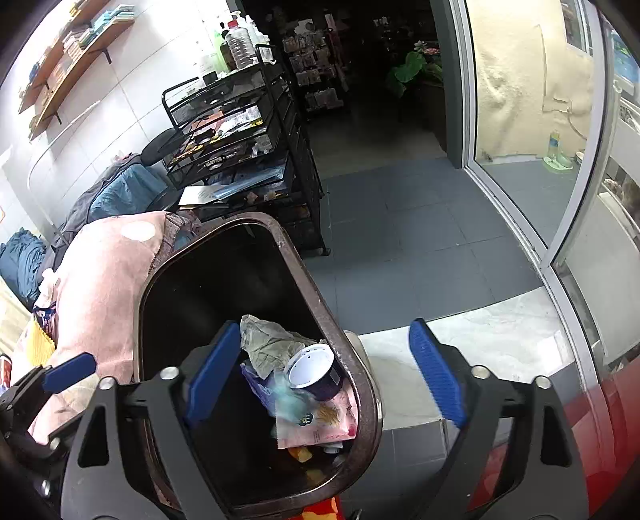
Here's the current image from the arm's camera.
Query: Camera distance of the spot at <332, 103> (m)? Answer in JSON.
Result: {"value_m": 2.619}
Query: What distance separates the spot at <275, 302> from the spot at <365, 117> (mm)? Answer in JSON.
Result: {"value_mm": 2517}
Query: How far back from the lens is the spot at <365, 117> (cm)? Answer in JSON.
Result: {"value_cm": 227.8}
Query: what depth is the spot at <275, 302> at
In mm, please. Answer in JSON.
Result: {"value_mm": 367}
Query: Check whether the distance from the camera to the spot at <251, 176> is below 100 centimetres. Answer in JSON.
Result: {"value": true}
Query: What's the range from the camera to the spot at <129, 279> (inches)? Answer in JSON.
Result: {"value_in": 10.0}
